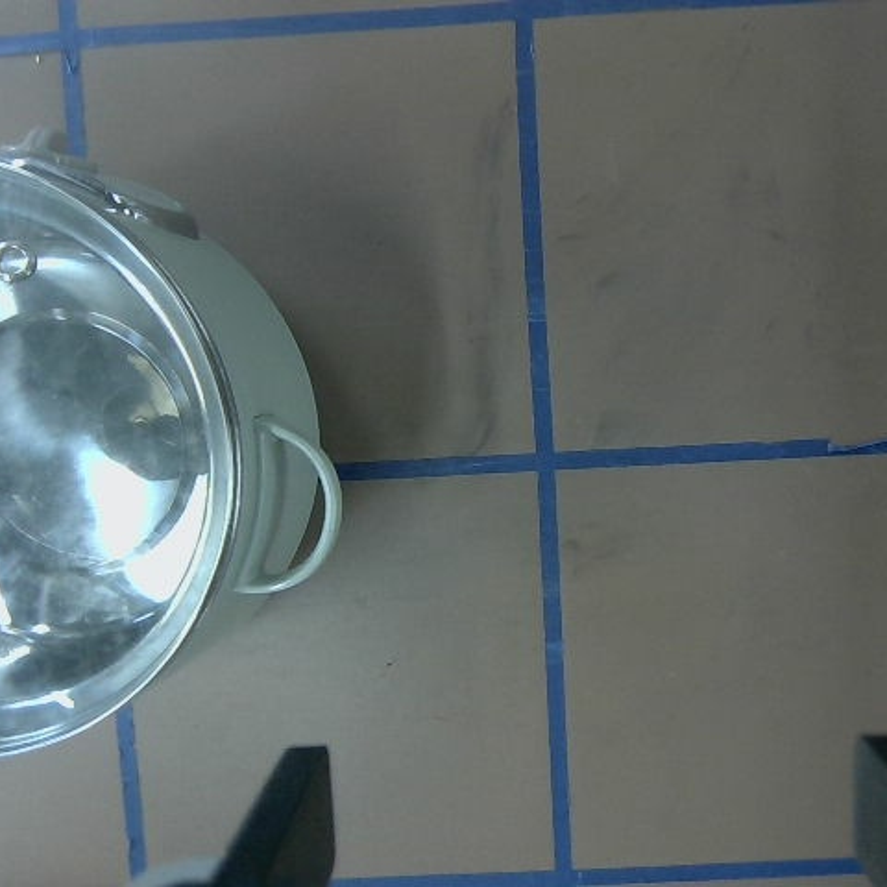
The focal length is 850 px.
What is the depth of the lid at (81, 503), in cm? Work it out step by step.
Actual size ≈ 21.6 cm
Edge pixels: (81, 189), (81, 729)
Size in pixels = 729 - 189 = 540 px
Distance from the camera = focal length * actual size / size in pixels = 850 * 21.6 / 540 = 34.0 cm
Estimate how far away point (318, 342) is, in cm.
46.2
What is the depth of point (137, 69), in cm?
45.2
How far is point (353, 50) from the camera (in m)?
0.450
